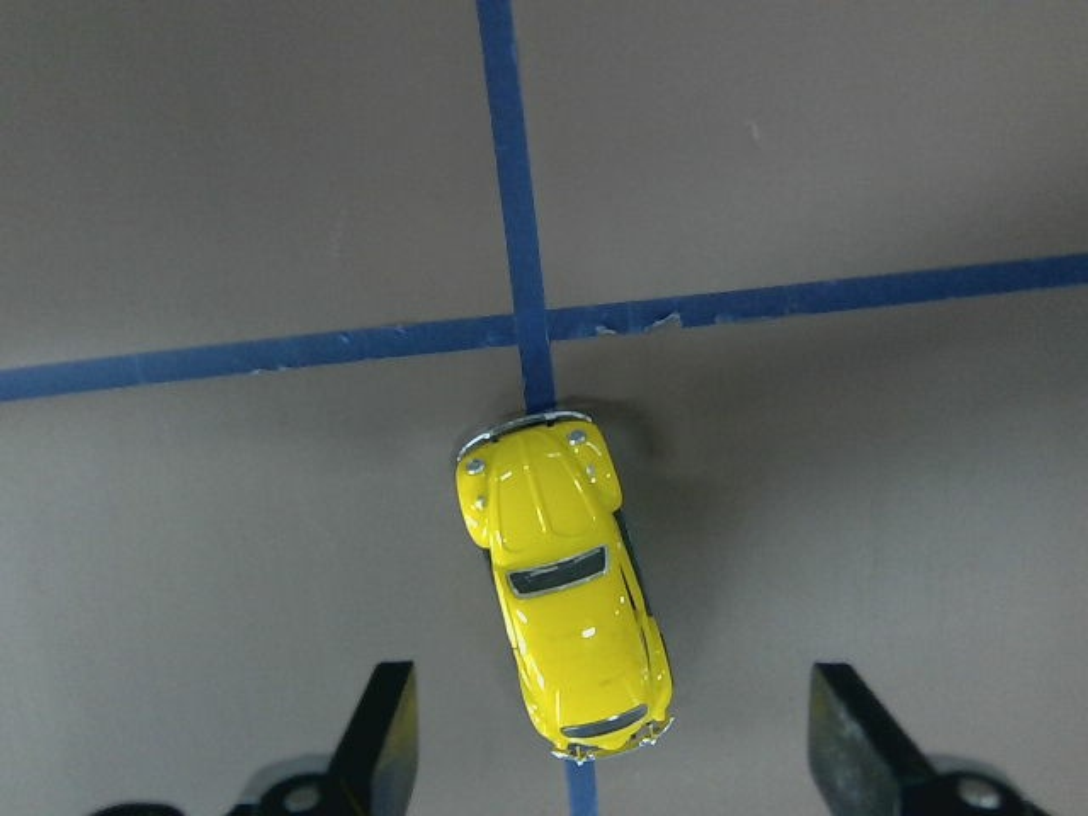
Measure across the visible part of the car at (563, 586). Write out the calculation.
Actual size ≈ 3.9 cm
Edges: (500, 608), (636, 563)
Size in the image = √((636 - 500)² + (608 - 563)²) = 143 px
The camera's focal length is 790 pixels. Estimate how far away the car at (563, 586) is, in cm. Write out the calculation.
Depth = focal length × actual size / size in the image = 790 × 3.9 / 143 = 21.5 cm
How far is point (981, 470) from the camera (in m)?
0.255
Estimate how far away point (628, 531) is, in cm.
25.1
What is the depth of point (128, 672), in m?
0.252
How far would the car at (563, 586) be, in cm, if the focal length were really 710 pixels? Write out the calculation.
Depth = focal length × actual size / size in the image = 710 × 3.9 / 143 = 19.4 cm
